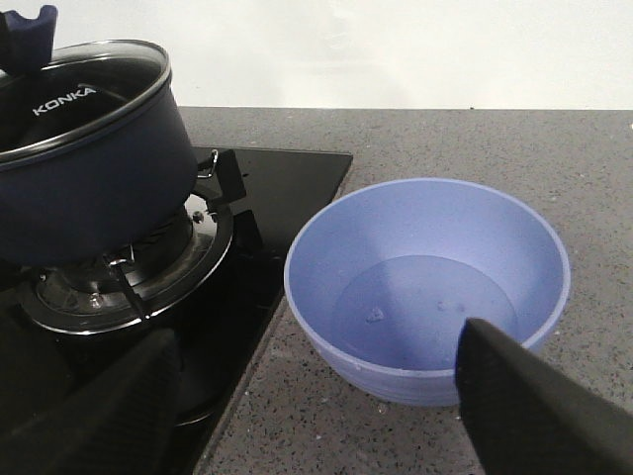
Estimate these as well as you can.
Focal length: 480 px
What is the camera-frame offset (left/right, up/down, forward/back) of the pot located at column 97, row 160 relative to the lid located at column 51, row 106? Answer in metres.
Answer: right 0.027 metres; down 0.032 metres; back 0.001 metres
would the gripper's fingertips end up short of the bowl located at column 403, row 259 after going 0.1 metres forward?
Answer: yes
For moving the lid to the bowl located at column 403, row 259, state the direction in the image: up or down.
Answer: down
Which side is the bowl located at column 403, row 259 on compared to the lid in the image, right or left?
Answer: right
